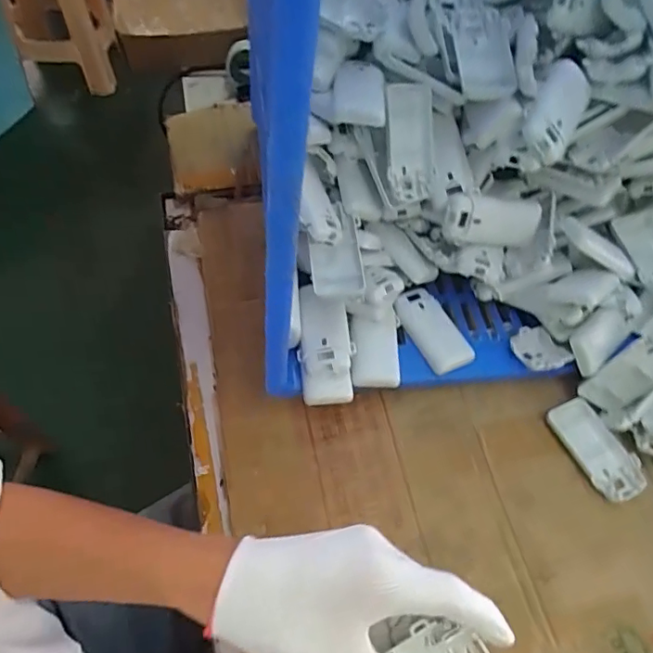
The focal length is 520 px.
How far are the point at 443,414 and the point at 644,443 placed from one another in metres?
0.180

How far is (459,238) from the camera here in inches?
19.33

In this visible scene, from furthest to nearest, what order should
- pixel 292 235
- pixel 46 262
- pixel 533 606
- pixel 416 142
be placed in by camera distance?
pixel 46 262 > pixel 416 142 > pixel 533 606 > pixel 292 235

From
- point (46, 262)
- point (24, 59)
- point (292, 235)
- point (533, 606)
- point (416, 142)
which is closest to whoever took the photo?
point (292, 235)

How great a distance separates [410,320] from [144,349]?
71.42 inches

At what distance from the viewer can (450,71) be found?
1.499 feet

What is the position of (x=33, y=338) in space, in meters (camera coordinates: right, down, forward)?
(-1.130, 0.047, 2.005)

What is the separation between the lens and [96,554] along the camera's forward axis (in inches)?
12.33

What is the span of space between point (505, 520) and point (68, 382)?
204.7 cm

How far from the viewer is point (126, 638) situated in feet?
1.548

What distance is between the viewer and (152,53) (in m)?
0.831

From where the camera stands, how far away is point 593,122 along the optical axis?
47.4cm

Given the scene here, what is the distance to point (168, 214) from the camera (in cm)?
63.8

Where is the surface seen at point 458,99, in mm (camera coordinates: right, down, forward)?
(114, -196, 461)

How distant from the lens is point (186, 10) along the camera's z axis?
981 mm

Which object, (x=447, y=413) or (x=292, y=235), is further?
(x=447, y=413)

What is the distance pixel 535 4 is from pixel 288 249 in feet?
1.170

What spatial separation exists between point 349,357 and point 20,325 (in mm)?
1932

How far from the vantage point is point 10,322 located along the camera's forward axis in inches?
77.66

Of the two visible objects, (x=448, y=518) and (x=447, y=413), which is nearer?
(x=448, y=518)

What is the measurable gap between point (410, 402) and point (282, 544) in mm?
248

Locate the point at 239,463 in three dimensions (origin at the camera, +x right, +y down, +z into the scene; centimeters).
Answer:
(-7.8, 12.4, 46.5)

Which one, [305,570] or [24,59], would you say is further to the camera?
[24,59]
